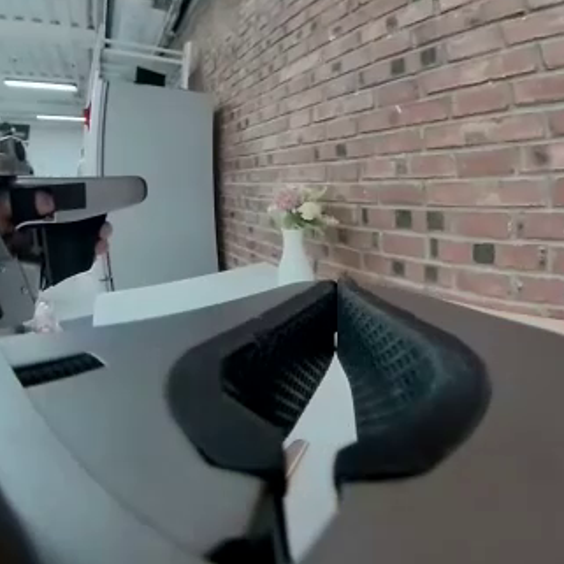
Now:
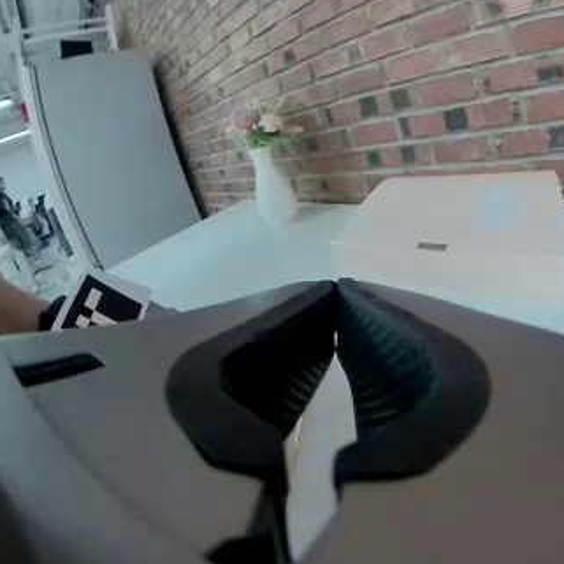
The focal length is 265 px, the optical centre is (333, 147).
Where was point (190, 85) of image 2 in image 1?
[244, 141]
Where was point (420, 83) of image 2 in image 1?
[457, 211]
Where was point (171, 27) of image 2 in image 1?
[240, 84]
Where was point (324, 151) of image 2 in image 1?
[352, 246]
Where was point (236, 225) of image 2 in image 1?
[251, 285]
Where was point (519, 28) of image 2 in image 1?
[560, 181]
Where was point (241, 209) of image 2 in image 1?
[260, 272]
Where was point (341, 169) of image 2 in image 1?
[364, 267]
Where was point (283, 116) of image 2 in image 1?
[322, 204]
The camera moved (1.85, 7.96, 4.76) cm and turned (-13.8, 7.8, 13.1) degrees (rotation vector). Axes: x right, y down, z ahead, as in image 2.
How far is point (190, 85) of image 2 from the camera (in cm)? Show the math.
Match in image 1: (244, 141)
Lens distortion: too large to triangulate
Estimated depth ≈ 104.1 cm
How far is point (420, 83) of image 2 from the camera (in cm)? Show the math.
Match in image 1: (457, 211)
Lens distortion: too large to triangulate
Estimated depth ≈ 51.1 cm
